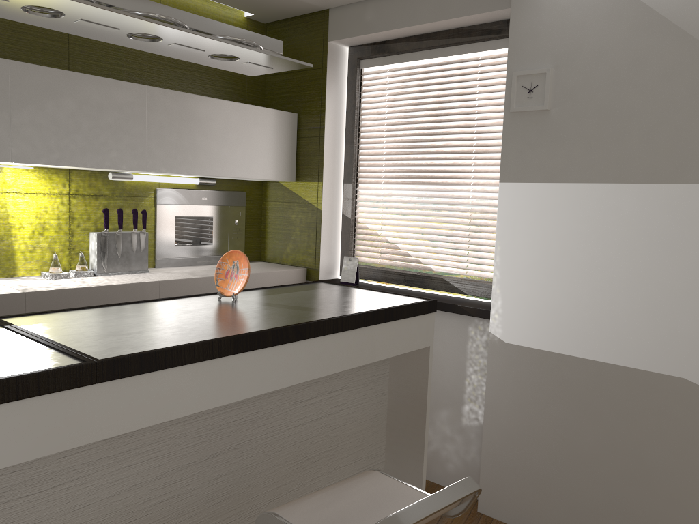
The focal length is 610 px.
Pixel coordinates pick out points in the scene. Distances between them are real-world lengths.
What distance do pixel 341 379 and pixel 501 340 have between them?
0.90m

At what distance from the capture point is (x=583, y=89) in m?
2.59

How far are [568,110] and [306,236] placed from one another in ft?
5.96

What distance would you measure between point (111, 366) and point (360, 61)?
281 cm

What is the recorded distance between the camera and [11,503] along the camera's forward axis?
150 centimetres

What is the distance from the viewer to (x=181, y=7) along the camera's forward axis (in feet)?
11.6

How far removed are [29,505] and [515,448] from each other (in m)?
2.12

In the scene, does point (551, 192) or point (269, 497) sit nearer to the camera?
point (269, 497)

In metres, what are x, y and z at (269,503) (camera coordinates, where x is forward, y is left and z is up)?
(2.19, 0.29, -0.87)

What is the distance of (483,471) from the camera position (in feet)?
9.86

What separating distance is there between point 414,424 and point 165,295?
1416mm

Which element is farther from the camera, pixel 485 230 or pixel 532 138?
pixel 485 230

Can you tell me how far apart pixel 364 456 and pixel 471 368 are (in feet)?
2.76

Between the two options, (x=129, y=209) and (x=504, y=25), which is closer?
(x=504, y=25)

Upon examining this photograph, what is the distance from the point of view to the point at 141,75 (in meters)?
3.37

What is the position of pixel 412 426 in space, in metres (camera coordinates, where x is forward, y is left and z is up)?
(2.61, -0.27, -0.71)

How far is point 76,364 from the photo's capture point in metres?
1.39

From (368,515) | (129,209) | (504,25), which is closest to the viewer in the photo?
(368,515)

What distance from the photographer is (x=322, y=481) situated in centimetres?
240

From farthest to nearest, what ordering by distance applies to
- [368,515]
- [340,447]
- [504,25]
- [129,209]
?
[129,209], [504,25], [340,447], [368,515]

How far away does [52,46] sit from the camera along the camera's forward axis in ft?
9.85

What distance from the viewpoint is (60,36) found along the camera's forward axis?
302cm

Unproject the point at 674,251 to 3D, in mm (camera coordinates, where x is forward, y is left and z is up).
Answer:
(2400, -1287, 42)
